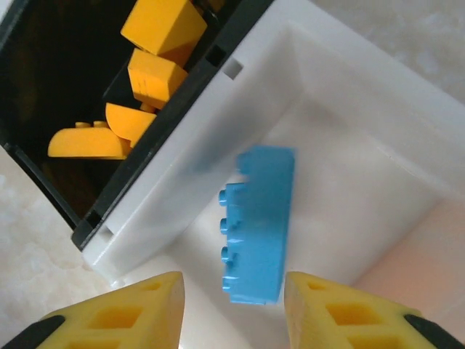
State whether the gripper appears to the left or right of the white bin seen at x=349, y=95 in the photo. left
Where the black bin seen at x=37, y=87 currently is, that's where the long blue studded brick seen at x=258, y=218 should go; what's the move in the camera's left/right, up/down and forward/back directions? left 14.0 centimetres, up 8.0 centimetres and forward 3.4 centimetres
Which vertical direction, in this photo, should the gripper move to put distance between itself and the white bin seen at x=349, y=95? down
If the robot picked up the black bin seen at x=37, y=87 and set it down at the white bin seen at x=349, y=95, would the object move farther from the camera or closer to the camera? closer
